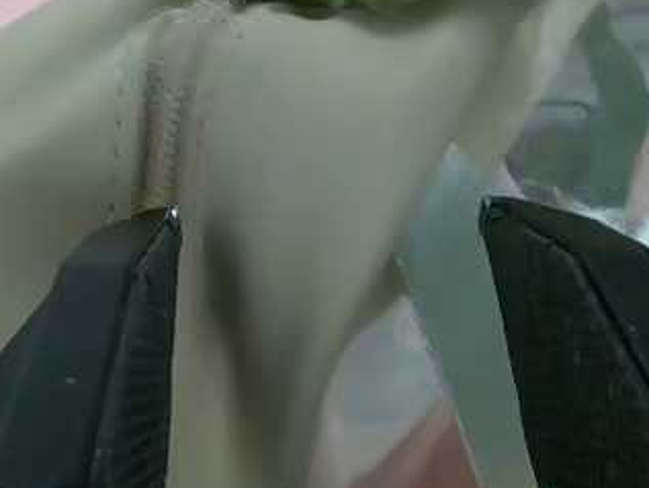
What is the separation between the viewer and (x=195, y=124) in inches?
4.30

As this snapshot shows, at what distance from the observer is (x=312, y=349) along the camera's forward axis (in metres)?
0.106

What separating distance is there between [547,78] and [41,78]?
79mm

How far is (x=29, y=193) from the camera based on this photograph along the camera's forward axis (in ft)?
0.373

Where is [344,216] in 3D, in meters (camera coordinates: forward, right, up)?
(0.103, 0.002, 0.004)

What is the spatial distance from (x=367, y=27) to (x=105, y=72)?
3.8 centimetres

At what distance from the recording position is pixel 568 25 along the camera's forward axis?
0.131 m

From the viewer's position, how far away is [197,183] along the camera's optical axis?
0.360ft

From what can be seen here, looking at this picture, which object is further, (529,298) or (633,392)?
(529,298)

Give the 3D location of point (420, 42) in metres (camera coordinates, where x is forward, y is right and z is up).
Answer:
(0.111, 0.013, 0.028)

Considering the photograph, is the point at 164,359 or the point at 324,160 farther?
the point at 324,160

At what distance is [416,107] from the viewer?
106 millimetres

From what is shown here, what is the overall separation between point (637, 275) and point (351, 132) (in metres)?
0.041

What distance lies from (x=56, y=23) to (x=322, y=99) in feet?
0.157

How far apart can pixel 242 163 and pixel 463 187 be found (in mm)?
31

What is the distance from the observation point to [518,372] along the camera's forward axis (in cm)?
9.5

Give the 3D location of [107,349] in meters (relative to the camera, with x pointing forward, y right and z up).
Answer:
(0.068, -0.019, -0.009)

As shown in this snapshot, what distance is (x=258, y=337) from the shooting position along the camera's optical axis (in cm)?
10.9

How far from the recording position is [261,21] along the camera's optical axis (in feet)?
0.367

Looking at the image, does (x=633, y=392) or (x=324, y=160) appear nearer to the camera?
(x=633, y=392)
